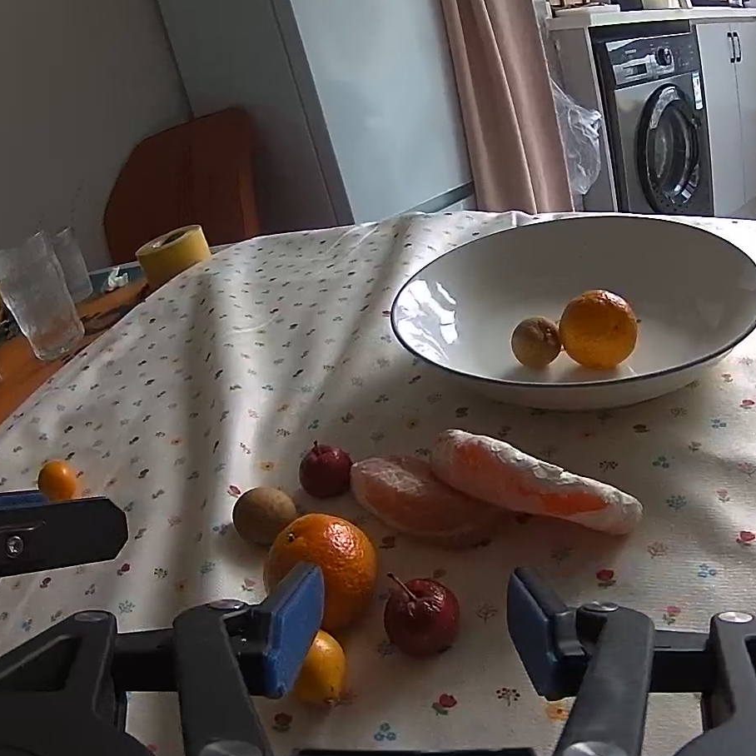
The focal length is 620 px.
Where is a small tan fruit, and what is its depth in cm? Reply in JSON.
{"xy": [535, 342], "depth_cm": 30.5}
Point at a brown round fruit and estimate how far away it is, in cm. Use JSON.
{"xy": [265, 514], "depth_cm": 25.6}
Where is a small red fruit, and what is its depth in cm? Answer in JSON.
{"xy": [423, 614], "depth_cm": 19.9}
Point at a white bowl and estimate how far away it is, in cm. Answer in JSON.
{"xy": [721, 280], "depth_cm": 31.3}
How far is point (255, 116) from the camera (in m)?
1.12
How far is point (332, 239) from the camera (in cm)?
60.8
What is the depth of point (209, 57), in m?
1.11
